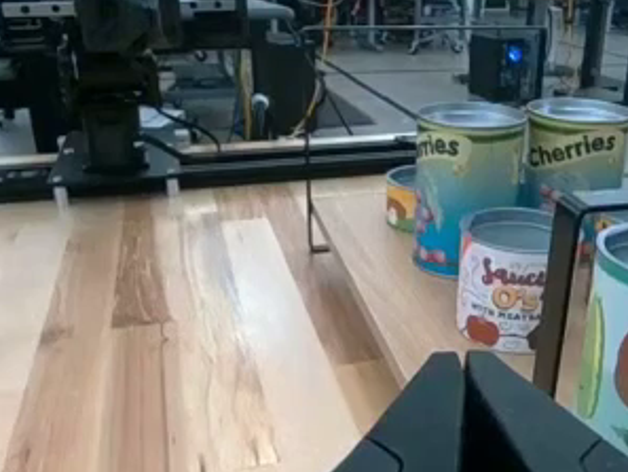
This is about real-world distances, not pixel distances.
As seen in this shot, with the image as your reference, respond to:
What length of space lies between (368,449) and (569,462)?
0.02 meters

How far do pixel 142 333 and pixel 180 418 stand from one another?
10.4 centimetres

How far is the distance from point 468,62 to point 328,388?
15.073 ft

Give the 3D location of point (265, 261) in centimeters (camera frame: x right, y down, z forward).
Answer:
(-3.9, 2.2, 59.0)

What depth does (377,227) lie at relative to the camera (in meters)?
0.54

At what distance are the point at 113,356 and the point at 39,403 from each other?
5.6cm

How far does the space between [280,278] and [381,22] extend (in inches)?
174.09

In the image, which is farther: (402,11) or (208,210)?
(402,11)

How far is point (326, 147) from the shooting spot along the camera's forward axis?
859mm

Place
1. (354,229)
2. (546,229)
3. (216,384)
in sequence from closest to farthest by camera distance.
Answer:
(546,229), (216,384), (354,229)

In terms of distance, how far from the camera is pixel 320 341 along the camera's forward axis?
46.9cm

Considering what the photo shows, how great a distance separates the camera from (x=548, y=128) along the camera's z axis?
1.360 feet

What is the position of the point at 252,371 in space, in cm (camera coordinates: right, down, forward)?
(-3.7, 8.5, 43.9)

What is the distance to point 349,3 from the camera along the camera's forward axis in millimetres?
4658

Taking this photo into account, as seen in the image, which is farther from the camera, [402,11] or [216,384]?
[402,11]

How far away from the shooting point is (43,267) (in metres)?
0.59

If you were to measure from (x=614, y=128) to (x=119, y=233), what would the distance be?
17.24 inches

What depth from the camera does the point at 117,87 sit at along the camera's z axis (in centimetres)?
71.7

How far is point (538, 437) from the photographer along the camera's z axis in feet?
0.24

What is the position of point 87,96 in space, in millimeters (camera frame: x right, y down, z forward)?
(-219, -136, 718)

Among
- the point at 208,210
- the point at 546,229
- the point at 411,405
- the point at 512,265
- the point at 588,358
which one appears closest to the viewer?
the point at 411,405

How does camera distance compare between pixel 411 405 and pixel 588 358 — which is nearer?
pixel 411 405

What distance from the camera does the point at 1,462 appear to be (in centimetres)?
36.9
